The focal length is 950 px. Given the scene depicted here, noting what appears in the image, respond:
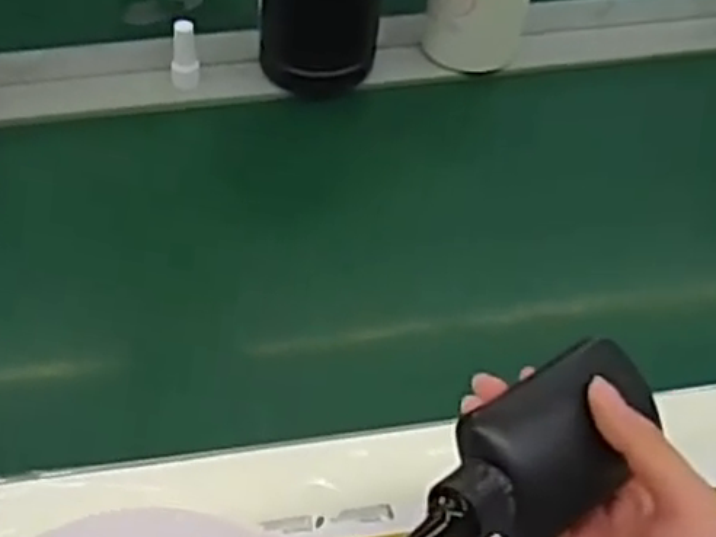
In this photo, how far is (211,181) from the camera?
956mm

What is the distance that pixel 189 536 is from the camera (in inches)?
18.35

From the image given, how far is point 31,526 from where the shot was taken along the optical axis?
44.7 cm

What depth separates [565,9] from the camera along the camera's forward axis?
32.38 inches

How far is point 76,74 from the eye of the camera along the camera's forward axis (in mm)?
684

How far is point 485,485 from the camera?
1.121ft

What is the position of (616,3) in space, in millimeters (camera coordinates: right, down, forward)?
(205, -215, 824)

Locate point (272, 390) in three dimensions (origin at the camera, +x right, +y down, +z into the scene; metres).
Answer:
(-0.107, 0.150, 1.152)

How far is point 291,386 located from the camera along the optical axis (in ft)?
3.837

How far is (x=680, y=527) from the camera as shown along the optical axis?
1.162 ft

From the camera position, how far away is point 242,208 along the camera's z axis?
1.018 meters
